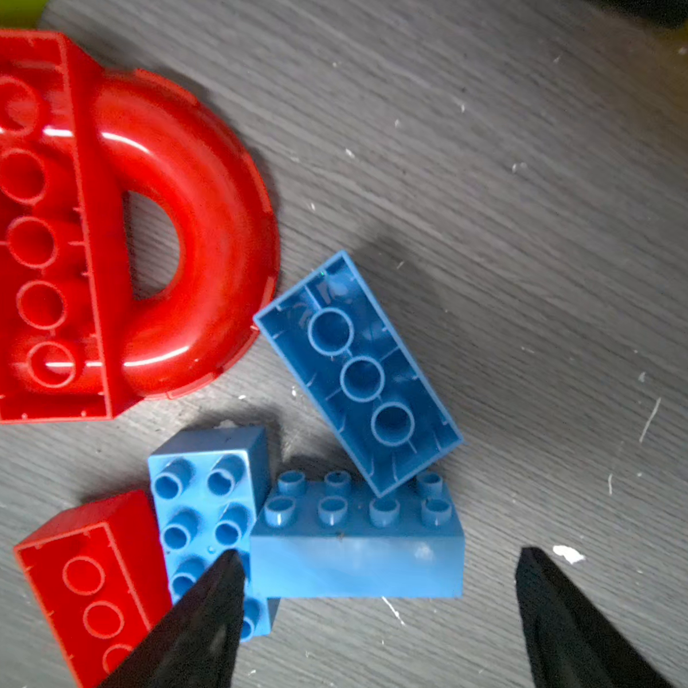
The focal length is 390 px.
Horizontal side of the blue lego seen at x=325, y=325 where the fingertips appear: right
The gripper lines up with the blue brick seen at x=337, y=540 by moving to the left.
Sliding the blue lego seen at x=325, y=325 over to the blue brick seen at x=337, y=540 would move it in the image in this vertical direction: down.
